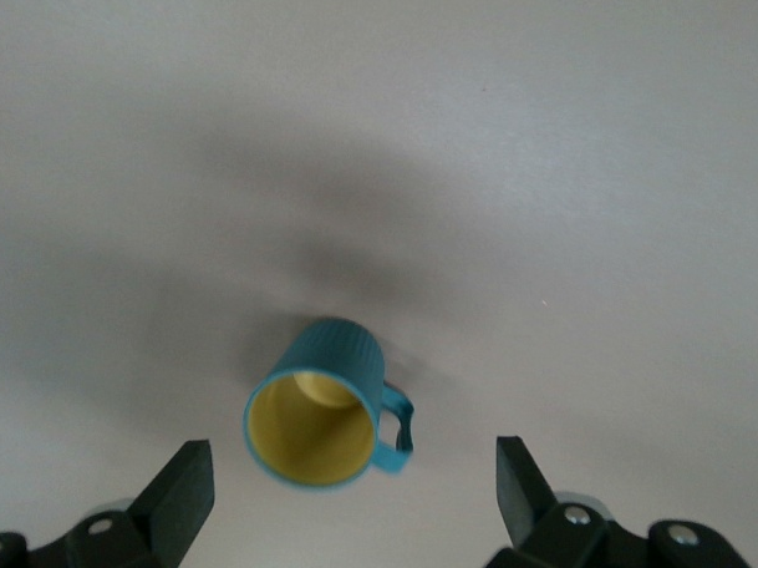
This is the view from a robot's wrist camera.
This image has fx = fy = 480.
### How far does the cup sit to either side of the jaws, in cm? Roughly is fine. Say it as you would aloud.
Left by four centimetres

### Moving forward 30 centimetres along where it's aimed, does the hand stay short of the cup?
No

